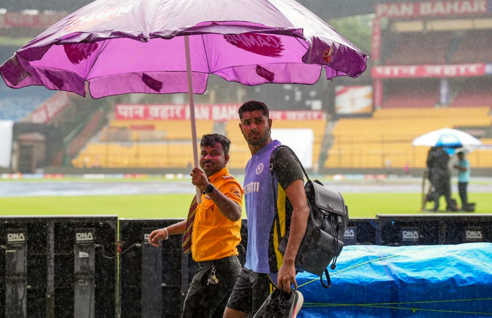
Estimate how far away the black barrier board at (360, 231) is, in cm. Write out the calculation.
Endpoints: (343, 237), (376, 237)
Real size ≈ 33.5 cm
Apparent size = 376 - 343 = 33 px
Focal length ≈ 540 px
Distance from the camera = focal length * real size / apparent size = 540 * 33.5 / 33 = 548.2 cm
